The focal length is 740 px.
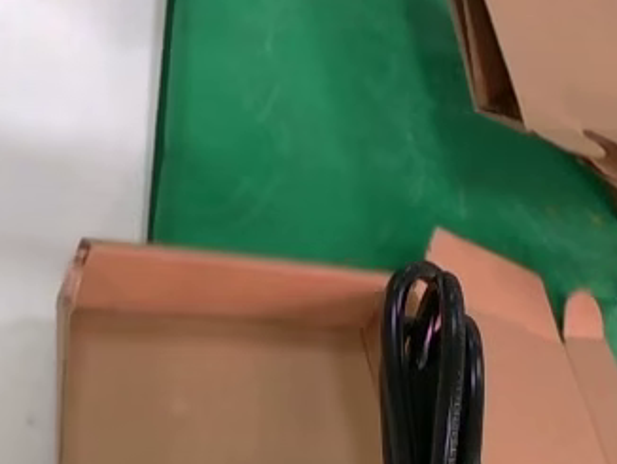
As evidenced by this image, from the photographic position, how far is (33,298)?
387mm

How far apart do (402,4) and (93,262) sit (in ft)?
1.490

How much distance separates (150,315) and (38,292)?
5.5cm

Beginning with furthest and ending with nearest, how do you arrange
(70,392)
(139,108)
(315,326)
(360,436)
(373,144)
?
(373,144) → (139,108) → (315,326) → (360,436) → (70,392)

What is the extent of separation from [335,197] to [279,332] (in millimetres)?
123

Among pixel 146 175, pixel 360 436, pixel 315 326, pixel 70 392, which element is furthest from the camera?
pixel 146 175

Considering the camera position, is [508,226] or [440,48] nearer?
[508,226]

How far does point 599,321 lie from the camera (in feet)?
1.790

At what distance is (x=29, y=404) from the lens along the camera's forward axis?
354 mm

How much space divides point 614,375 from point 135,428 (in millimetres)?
351

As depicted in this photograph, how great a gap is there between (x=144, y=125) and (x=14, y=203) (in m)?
0.104

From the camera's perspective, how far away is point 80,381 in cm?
35.5

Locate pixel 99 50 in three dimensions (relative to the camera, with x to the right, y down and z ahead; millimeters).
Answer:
(-135, -119, 513)

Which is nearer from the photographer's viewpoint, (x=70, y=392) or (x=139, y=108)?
(x=70, y=392)

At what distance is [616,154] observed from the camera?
1.616ft

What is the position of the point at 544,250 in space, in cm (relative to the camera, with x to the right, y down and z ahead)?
(18.9, 1.5, 57.7)

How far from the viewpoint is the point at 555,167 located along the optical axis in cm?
65.7

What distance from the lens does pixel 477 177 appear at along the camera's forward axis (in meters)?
0.592

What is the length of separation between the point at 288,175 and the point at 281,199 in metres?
0.023

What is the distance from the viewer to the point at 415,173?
22.04 inches

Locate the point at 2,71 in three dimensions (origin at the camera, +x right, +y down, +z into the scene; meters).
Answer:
(-0.178, -0.094, 0.467)

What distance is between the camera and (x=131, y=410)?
1.174 ft
